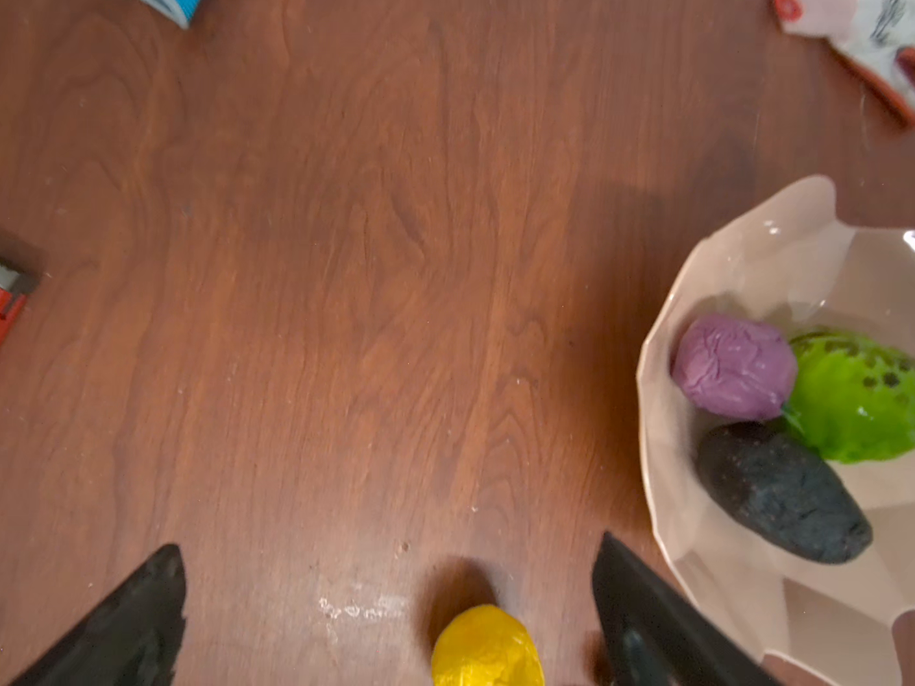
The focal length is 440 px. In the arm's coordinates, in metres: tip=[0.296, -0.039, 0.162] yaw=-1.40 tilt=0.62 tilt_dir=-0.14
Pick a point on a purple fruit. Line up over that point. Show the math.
Purple fruit: at (733, 371)
Where the gripper would land: (335, 436)
Error right in the picture ≈ 0.214 m
Error up in the picture ≈ 0.034 m
Picture right, in the arm's axes = (cos(yaw), sin(yaw)) = (cos(-1.40), sin(-1.40)) = (0.170, -0.985)
Picture up, in the arm's axes = (-sin(yaw), cos(yaw)) = (0.985, 0.170)
Move = error right × picture right + error up × picture up = 0.214 × (0.170, -0.985) + 0.034 × (0.985, 0.170) = (0.070, -0.205) m
Goal = tip + move = (0.296, -0.039) + (0.070, -0.205) = (0.366, -0.244) m
Length of the move = √(0.070² + (-0.205)²) = 0.217 m
Already lined up (within 0.02 m)? 0.217 ≥ 0.02, so no
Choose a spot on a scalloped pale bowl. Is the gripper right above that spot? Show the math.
Scalloped pale bowl: at (793, 268)
Where the gripper would land: (335, 436)
Error right in the picture ≈ 0.301 m
Error up in the picture ≈ 0.097 m
Picture right, in the arm's axes = (cos(yaw), sin(yaw)) = (cos(-1.40), sin(-1.40)) = (0.170, -0.985)
Picture up, in the arm's axes = (-sin(yaw), cos(yaw)) = (0.985, 0.170)
Move = error right × picture right + error up × picture up = 0.301 × (0.170, -0.985) + 0.097 × (0.985, 0.170) = (0.147, -0.280) m
Goal = tip + move = (0.296, -0.039) + (0.147, -0.280) = (0.443, -0.319) m
Length of the move = √(0.147² + (-0.280)²) = 0.316 m
Lined up (within 0.02 m)? 0.316 ≥ 0.02, so no
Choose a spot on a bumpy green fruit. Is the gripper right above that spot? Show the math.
Bumpy green fruit: at (867, 406)
Where the gripper would land: (335, 436)
Error right in the picture ≈ 0.276 m
Error up in the picture ≈ 0.017 m
Picture right, in the arm's axes = (cos(yaw), sin(yaw)) = (cos(-1.40), sin(-1.40)) = (0.170, -0.985)
Picture up, in the arm's axes = (-sin(yaw), cos(yaw)) = (0.985, 0.170)
Move = error right × picture right + error up × picture up = 0.276 × (0.170, -0.985) + 0.017 × (0.985, 0.170) = (0.064, -0.269) m
Goal = tip + move = (0.296, -0.039) + (0.064, -0.269) = (0.360, -0.308) m
Length of the move = √(0.064² + (-0.269)²) = 0.277 m
Lined up (within 0.02 m)? 0.277 ≥ 0.02, so no
